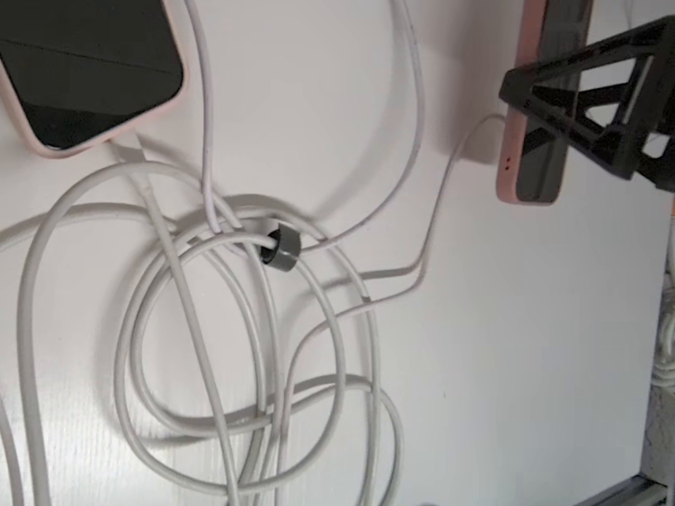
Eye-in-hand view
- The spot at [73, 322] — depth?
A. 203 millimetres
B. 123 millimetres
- A
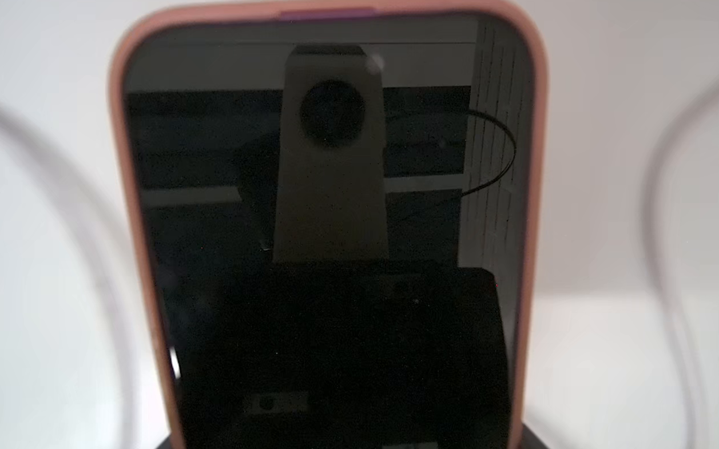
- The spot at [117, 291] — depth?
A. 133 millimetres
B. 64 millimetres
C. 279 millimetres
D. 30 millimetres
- A
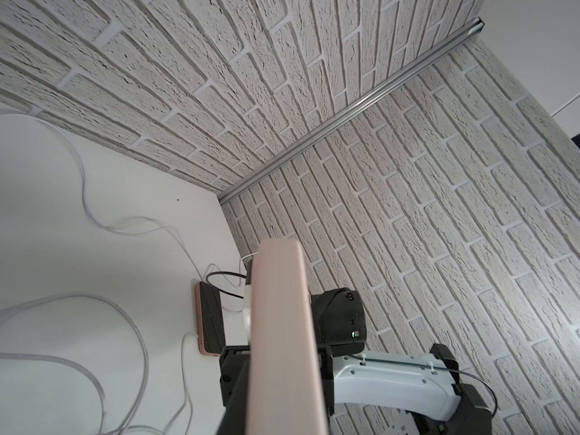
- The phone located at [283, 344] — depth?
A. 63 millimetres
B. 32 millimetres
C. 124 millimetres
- A
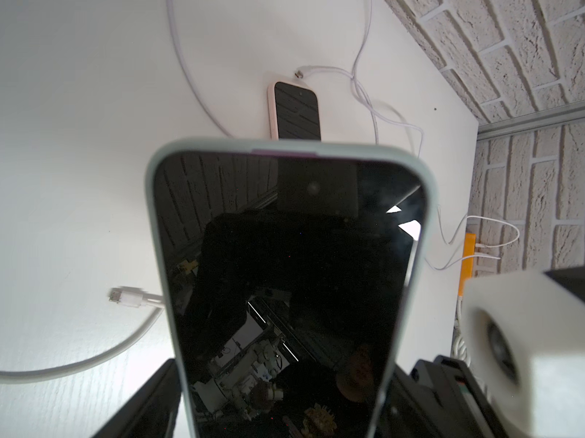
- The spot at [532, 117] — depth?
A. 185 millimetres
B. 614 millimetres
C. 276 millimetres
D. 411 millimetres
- B
